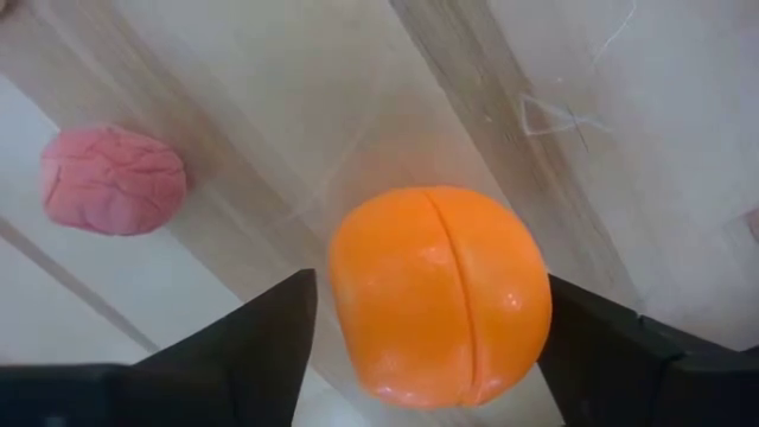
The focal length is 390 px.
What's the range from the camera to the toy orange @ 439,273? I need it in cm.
7.4 centimeters
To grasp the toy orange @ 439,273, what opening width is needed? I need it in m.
0.044 meters
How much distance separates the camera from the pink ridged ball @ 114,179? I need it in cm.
8.9 centimeters
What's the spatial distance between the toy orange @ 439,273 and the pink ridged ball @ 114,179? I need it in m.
0.077 meters
